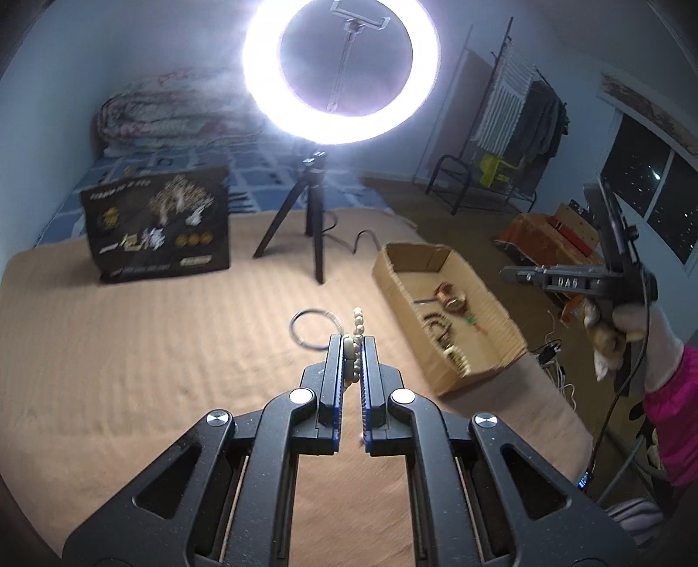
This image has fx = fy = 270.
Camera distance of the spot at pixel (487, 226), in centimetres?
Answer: 190.1 cm
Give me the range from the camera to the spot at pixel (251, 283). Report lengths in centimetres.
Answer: 39.6 cm
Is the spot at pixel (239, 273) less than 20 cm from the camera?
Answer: no
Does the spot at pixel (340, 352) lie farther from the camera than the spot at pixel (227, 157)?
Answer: no
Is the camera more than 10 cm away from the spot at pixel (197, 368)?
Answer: yes
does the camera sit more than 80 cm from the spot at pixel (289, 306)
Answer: no
